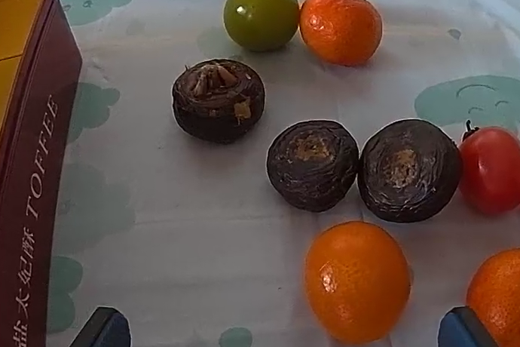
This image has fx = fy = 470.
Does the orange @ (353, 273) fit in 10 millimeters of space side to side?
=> no
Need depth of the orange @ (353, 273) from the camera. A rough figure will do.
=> The orange @ (353, 273) sits about 5 inches away.
